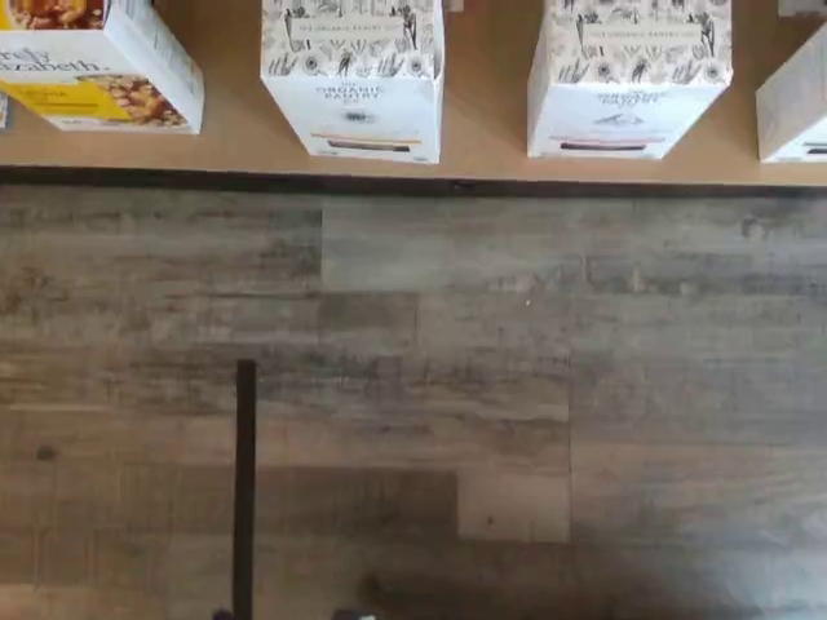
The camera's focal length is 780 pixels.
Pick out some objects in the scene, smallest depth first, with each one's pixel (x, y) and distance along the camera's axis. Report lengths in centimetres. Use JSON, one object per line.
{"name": "white patterned box", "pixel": [627, 79], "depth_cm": 52.4}
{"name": "white patterned box", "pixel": [350, 78], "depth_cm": 52.9}
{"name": "yellow white cereal box", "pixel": [79, 65], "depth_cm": 57.1}
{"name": "white patterned box", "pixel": [792, 103], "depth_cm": 61.8}

